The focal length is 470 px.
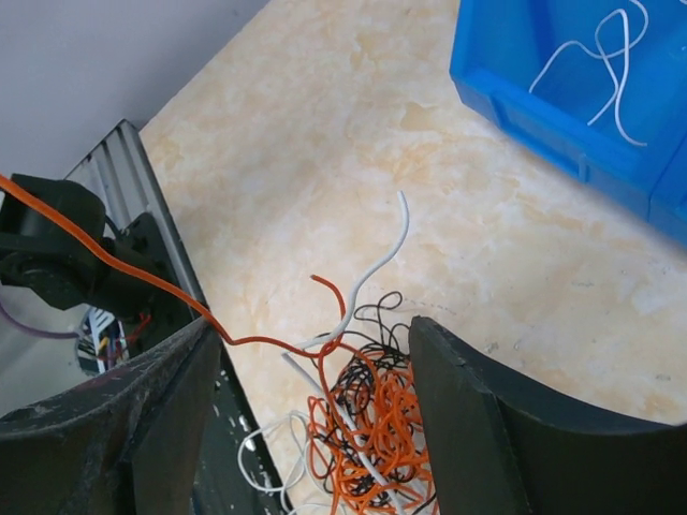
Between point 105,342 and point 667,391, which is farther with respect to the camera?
point 105,342

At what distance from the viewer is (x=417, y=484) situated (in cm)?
27.1

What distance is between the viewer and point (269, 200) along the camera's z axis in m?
0.431

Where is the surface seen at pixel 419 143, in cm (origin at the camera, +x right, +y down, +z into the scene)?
(6.0, -9.2, 37.5)

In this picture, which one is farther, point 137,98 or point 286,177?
point 137,98

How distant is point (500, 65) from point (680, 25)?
115 mm

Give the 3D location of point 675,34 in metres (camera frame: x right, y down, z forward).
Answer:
(0.215, -0.144, 0.304)

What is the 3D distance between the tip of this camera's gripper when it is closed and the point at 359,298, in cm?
19.4

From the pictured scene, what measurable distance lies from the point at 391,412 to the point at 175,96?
507mm

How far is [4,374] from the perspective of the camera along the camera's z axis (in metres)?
0.518

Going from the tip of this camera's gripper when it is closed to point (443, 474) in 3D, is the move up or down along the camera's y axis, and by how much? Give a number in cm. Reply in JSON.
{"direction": "down", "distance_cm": 3.0}

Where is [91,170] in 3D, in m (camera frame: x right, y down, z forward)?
(-0.348, -0.121, 0.627)

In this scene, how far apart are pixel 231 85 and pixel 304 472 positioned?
17.18 inches

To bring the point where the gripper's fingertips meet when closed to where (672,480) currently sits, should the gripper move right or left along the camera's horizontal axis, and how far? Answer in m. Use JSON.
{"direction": "right", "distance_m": 0.040}

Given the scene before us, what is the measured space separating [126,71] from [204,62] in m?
0.104

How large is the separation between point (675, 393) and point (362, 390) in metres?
0.170

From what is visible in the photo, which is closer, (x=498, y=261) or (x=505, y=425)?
(x=505, y=425)

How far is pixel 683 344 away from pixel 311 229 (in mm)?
261

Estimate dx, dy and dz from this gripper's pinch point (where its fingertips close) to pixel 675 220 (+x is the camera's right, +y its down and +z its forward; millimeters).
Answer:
(165, -39, 72)

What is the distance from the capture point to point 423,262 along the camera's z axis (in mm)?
329

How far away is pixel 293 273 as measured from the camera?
15.05 inches

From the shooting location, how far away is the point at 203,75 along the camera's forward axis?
1.932 feet

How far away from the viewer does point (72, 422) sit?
0.211ft

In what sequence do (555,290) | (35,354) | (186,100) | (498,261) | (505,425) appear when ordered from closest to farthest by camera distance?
(505,425), (555,290), (498,261), (35,354), (186,100)

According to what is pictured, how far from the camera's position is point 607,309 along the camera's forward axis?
0.262m

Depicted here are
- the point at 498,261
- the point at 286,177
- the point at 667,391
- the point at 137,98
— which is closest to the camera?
the point at 667,391

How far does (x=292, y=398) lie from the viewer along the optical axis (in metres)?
0.335
